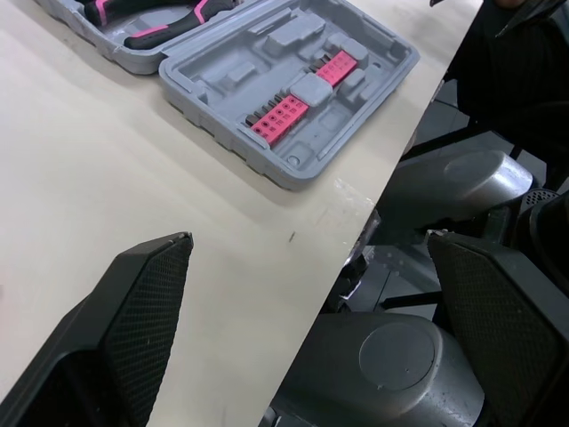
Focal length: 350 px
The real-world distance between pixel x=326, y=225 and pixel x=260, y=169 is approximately 0.05 m.
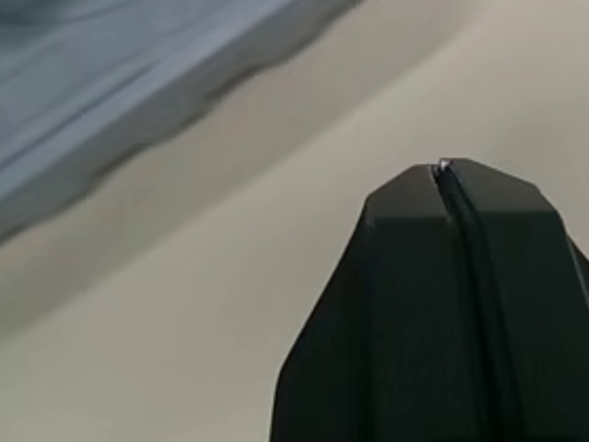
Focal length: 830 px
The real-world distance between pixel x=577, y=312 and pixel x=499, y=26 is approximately 0.09 m.
